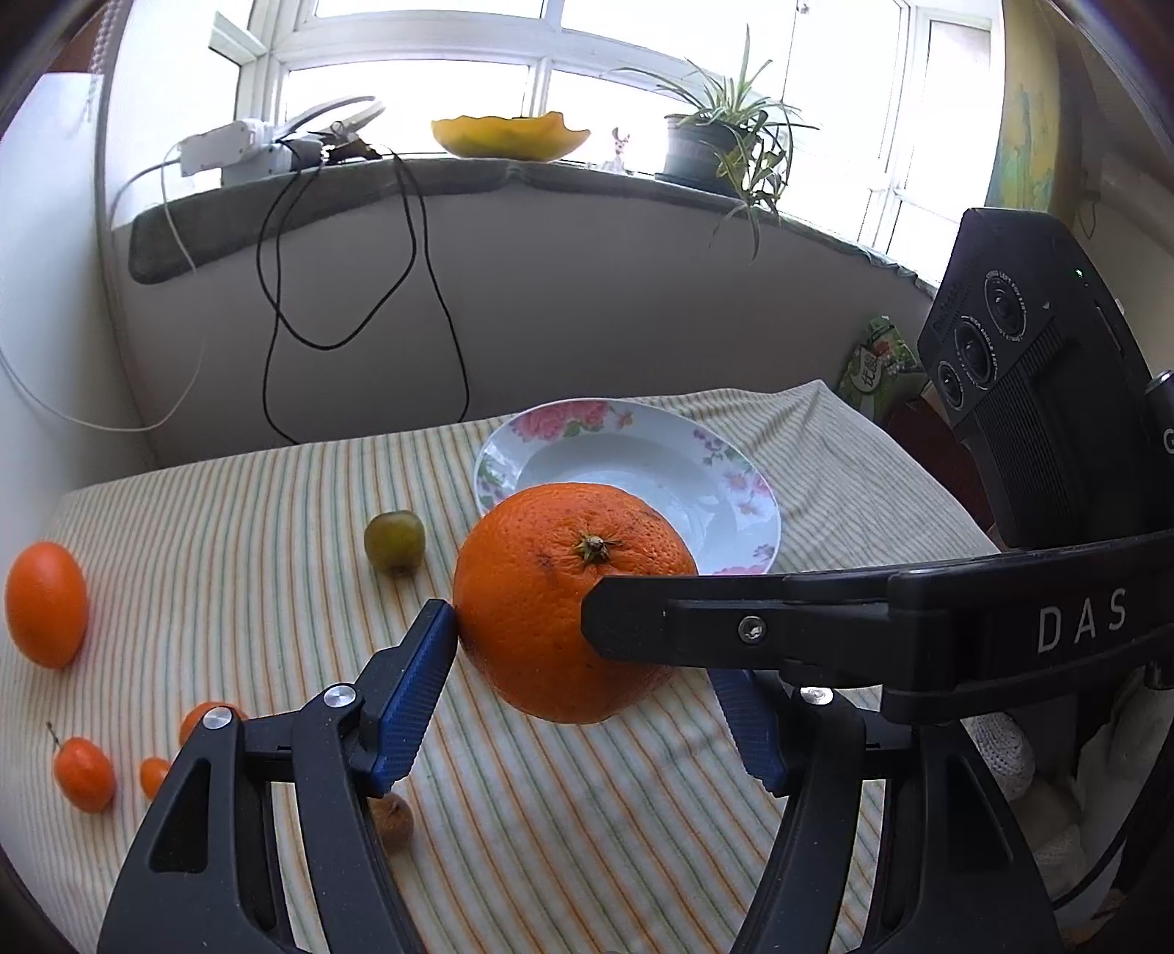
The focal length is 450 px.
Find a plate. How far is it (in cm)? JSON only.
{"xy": [658, 455], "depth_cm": 30.6}
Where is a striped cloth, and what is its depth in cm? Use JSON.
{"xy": [629, 833], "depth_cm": 13.6}
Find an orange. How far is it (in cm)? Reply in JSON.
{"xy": [527, 564], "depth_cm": 10.7}
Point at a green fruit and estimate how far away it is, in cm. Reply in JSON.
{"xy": [393, 538], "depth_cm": 20.6}
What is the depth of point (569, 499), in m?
0.123
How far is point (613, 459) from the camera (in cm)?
30.3
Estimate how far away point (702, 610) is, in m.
0.076
